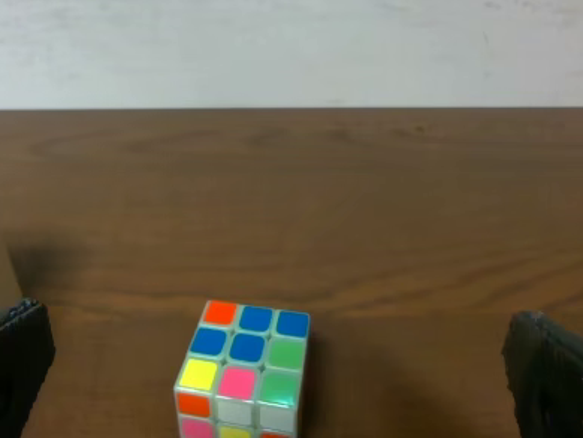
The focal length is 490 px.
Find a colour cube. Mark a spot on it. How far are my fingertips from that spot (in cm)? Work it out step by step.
Where the fingertips would meet: pixel (272, 345), depth ≈ 9.5 cm
Colour cube: pixel (242, 368), depth ≈ 22.2 cm
Forward = object depth - fingertip depth = 22.2 - 9.5 = 12.7 cm
Right of the fingertips ≈ -1.4 cm
Down from the fingertips ≈ 5.8 cm
Total distance = sqrt(forward^2 + right^2 + down^2) = sqrt(12.7^2 + (-1.4)^2 + 5.8^2) = 14.0 cm
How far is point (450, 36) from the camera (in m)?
0.573
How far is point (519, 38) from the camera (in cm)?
57.8
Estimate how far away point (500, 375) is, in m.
0.283
